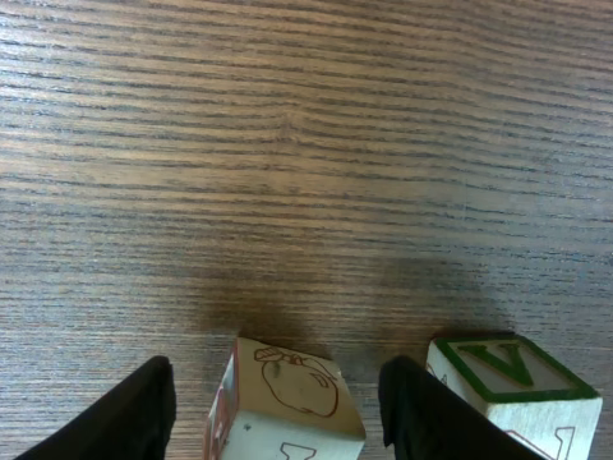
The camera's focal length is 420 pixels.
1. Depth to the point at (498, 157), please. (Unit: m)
I'd estimate 0.113 metres.
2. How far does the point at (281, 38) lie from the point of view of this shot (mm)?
Somewhere near 97 millimetres.
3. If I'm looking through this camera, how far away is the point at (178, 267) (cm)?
It's roughly 10.7 centimetres from the lens.
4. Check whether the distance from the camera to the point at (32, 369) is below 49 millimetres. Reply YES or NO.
NO.
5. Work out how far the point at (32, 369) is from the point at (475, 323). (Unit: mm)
Estimated: 126 millimetres.
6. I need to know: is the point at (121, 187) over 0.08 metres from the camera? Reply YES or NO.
YES.
